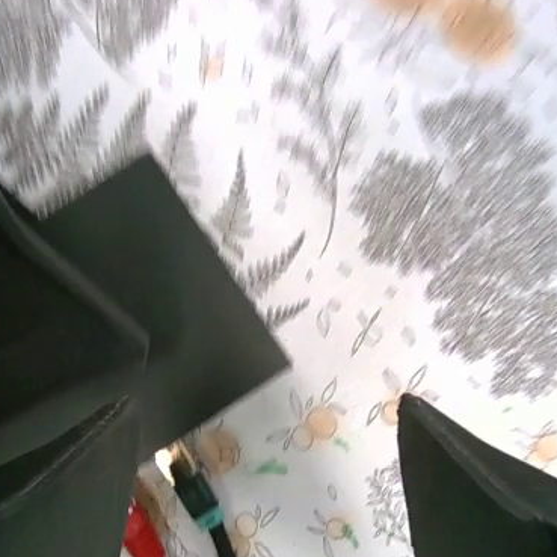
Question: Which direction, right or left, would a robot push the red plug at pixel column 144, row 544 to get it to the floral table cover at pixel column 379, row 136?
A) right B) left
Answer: A

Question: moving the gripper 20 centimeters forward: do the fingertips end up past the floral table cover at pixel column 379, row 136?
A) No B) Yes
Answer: B

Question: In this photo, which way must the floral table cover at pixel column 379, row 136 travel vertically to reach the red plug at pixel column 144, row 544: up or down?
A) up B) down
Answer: B

